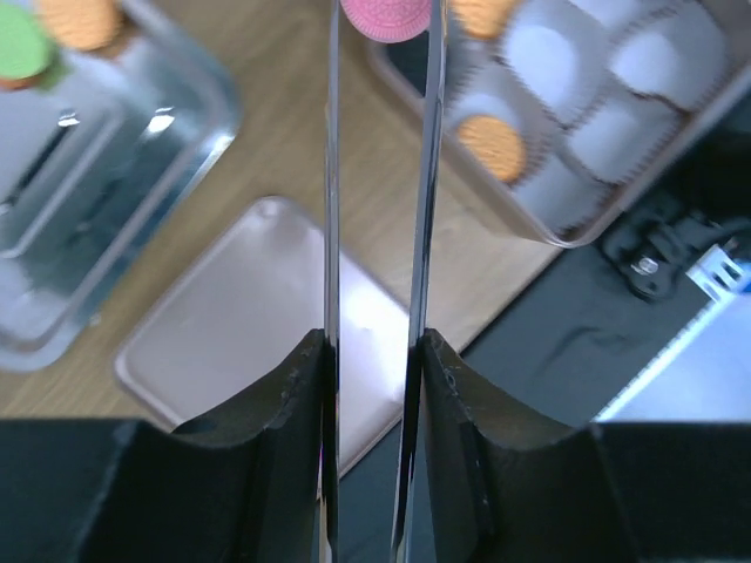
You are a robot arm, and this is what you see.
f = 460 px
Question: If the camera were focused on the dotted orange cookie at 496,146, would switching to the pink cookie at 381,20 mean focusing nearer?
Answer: Yes

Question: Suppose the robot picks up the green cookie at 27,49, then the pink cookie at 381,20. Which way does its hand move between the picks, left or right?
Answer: Right

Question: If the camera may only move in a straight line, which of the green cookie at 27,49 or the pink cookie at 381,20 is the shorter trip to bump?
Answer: The pink cookie

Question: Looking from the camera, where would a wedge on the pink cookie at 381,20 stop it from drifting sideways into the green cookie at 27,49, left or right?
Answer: Left

